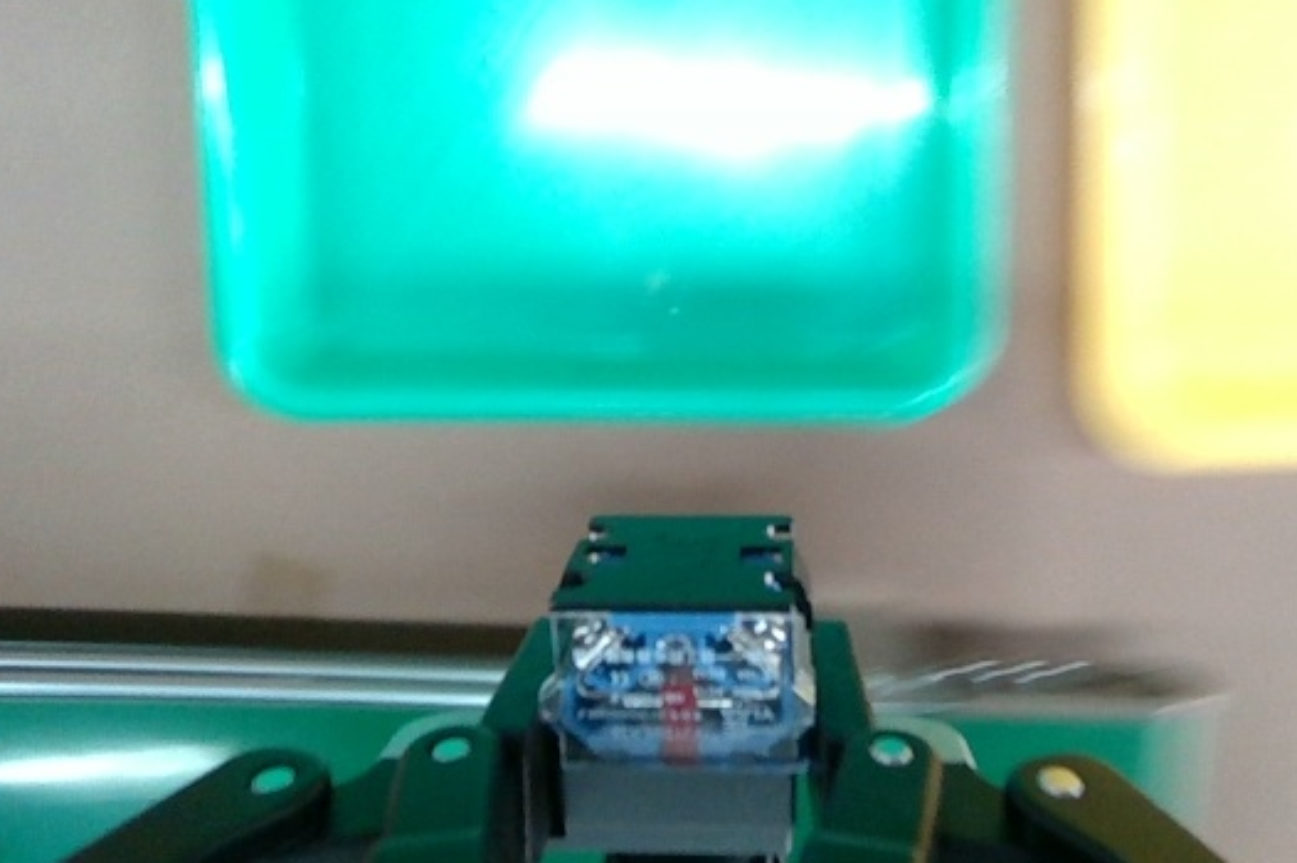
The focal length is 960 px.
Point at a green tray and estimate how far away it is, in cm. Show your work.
Position in the image: (602, 35)
Edge pixels: (196, 77), (1004, 77)
Size in pixels = 1004 - 196 = 808 px
Actual size ≈ 26.3 cm
Distance from the camera = focal length × actual size / size in pixels = 960 × 26.3 / 808 = 31.2 cm
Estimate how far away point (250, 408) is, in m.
0.340
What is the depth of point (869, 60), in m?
0.325
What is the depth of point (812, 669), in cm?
13.7
